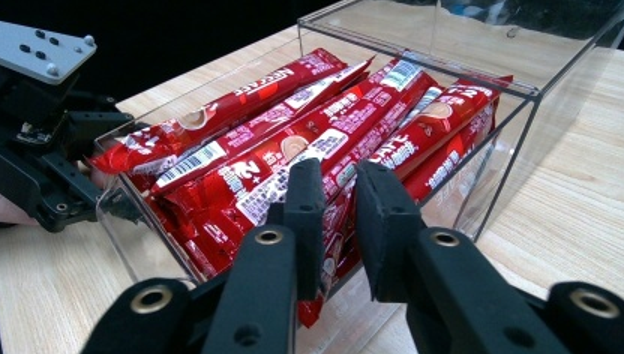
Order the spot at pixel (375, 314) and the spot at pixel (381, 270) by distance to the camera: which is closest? the spot at pixel (381, 270)
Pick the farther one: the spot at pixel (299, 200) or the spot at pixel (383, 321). the spot at pixel (383, 321)
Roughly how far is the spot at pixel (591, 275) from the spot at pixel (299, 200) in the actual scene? 20.9 cm
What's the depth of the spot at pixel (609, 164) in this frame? 25.0 cm
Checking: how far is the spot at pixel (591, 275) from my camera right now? 19.1 cm
